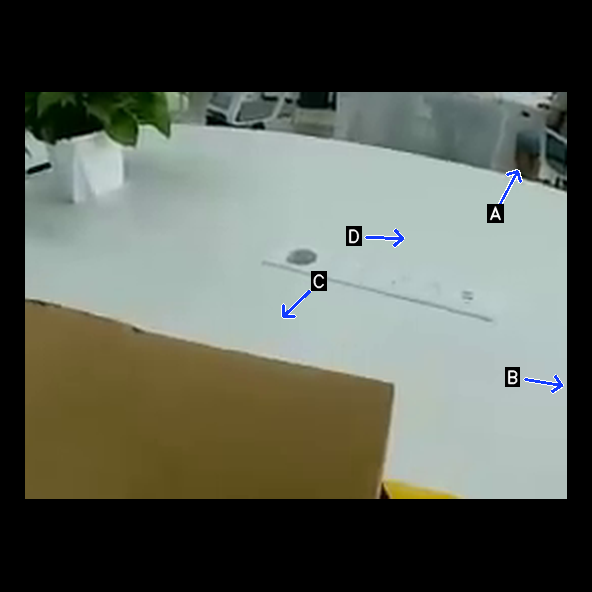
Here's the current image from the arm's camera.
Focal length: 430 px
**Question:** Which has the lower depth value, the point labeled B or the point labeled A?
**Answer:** point labeled B

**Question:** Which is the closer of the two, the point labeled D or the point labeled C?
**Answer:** point labeled C

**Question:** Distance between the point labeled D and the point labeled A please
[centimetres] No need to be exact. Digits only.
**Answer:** 251

